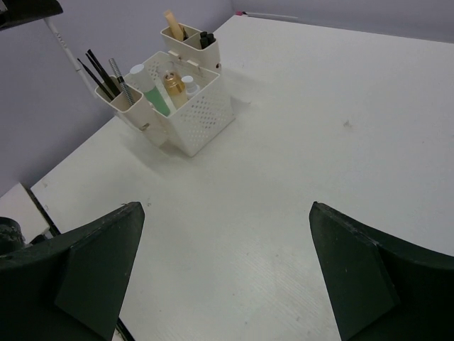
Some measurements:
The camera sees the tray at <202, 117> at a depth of 48.1 centimetres.
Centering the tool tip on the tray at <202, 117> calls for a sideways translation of 4.0 centimetres to the left.
